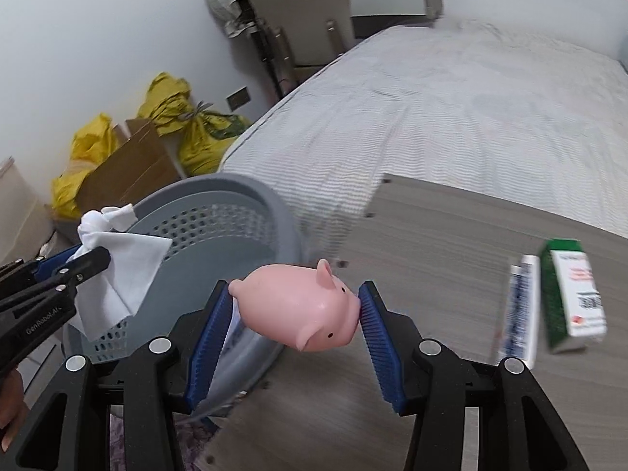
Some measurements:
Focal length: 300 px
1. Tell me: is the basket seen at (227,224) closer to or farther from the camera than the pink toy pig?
farther
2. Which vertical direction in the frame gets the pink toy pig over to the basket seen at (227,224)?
up
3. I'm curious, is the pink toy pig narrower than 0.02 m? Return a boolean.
false
